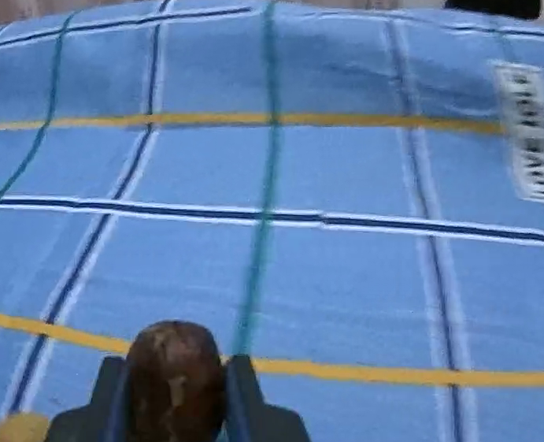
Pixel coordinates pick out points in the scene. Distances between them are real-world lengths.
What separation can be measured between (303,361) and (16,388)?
4.12 inches

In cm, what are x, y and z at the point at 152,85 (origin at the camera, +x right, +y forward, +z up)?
(-7.4, 29.5, 8.8)

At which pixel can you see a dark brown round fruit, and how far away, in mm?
[175, 392], 108 mm

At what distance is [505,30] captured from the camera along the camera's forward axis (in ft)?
0.90

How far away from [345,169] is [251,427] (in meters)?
0.18

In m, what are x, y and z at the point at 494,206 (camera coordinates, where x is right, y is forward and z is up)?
(0.113, 0.225, 0.008)

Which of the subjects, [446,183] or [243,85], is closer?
[446,183]

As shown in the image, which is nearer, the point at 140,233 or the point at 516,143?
the point at 140,233

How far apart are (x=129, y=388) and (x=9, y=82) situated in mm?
303

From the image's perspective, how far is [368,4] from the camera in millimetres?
2118

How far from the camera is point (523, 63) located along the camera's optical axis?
0.850ft

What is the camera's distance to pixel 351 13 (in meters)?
0.28

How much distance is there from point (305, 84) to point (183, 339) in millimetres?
201

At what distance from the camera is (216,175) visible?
0.25 meters

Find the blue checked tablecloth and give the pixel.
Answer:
(344, 262)

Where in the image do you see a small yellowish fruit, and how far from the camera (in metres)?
(13, 437), 0.116 metres

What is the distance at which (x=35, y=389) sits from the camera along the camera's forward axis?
0.15 m

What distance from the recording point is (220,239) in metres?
0.21

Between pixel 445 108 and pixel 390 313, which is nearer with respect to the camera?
pixel 390 313

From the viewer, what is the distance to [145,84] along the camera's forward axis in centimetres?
29.6
